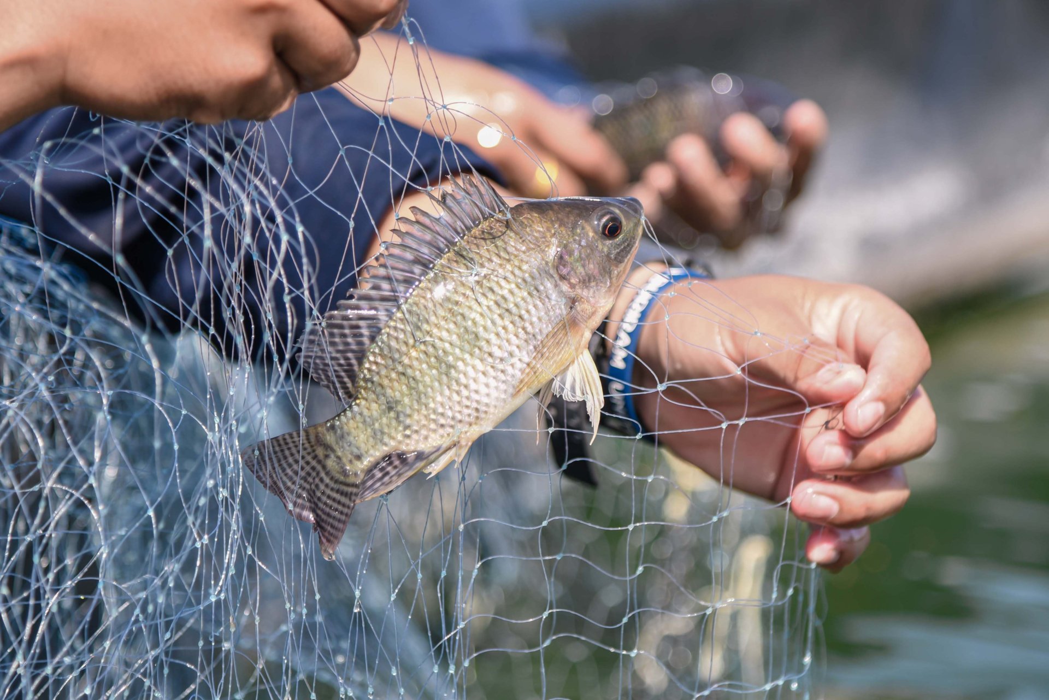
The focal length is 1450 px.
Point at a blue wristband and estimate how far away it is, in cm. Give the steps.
Pixel: (632, 337)
Opposite edges: (612, 410), (669, 268)
Apparent size = √((669 − 612)² + (410 − 268)²) = 153 px
True size ≈ 5.7 cm
Depth = focal length × true size / apparent size = 1450 × 5.7 / 153 = 54.0 cm
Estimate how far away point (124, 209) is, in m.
0.520
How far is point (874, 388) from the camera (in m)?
0.493
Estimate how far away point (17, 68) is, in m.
0.409
